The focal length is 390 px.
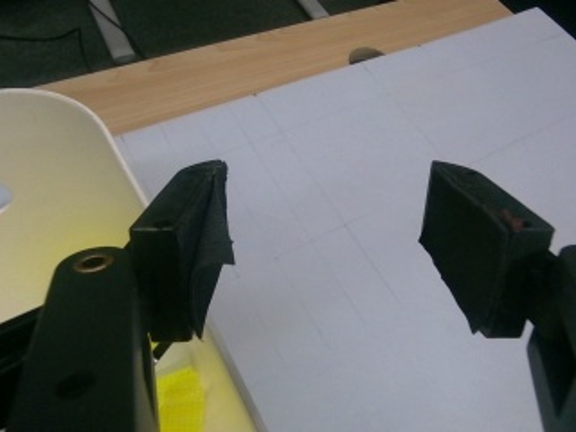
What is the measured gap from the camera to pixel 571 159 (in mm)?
364

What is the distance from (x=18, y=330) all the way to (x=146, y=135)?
0.277 meters

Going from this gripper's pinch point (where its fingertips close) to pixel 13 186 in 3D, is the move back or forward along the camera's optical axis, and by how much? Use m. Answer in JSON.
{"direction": "forward", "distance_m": 0.068}

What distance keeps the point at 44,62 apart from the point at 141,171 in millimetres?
1203

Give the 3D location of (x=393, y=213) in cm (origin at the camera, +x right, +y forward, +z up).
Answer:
(8.5, 31.3, 0.2)

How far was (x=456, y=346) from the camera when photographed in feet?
0.866

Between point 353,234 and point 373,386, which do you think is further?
point 353,234

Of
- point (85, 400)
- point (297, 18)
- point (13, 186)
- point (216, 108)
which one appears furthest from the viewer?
point (297, 18)

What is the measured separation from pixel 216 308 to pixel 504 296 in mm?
210

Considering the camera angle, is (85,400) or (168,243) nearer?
(85,400)

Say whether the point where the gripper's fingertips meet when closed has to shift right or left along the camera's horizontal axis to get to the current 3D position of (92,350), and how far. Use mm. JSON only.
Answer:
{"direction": "left", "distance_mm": 38}

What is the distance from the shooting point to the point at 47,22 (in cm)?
132.3

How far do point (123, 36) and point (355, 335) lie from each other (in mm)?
1352

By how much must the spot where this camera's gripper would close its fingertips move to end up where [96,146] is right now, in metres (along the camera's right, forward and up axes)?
(-0.084, 0.047, 0.022)

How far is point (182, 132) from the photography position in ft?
1.089

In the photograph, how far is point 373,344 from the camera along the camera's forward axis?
0.853 feet

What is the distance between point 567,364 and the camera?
6.5cm

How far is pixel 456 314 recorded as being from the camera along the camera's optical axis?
0.276m

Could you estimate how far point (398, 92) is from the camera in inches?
15.03

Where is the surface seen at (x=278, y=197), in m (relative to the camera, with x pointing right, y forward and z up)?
(-0.007, 0.310, 0.015)

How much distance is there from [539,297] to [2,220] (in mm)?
213

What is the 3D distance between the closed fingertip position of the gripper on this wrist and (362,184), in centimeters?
22.4

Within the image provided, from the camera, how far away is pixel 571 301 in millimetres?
64

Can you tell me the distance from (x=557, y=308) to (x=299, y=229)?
0.231 meters

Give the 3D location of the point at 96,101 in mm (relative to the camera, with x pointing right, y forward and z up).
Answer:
(-173, 362, 104)

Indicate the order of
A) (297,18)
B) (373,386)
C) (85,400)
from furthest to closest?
(297,18), (373,386), (85,400)

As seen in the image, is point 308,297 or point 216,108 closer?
point 308,297
